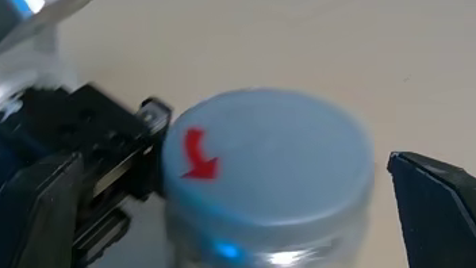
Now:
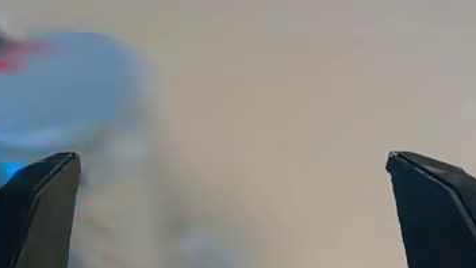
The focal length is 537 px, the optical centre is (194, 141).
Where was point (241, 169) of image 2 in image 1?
hidden
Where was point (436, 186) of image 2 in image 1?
on the gripper
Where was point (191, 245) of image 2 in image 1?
out of view
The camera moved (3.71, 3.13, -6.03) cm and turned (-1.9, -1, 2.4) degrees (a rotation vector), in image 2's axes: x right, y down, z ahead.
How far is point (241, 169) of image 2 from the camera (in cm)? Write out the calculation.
In image 1: hidden, so can't triangulate
Depth by eye ≈ 38.1 cm
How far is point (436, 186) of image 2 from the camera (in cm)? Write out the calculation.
In image 1: it moves with the camera, so can't triangulate
Depth by eye ≈ 10.3 cm
